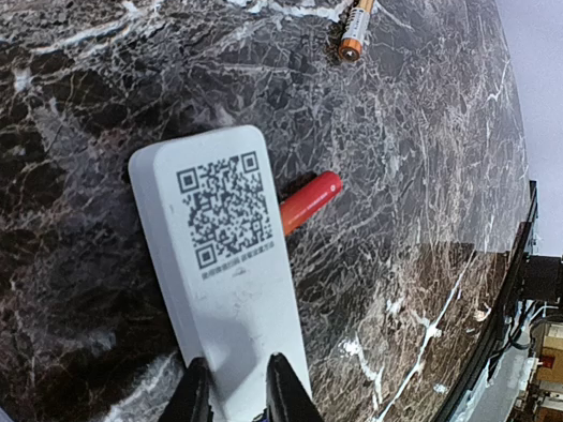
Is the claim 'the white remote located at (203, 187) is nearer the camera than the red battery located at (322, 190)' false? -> no
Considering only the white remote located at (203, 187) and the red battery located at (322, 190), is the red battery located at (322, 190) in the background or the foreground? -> the background
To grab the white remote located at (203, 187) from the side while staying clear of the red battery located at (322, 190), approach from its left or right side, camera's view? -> left
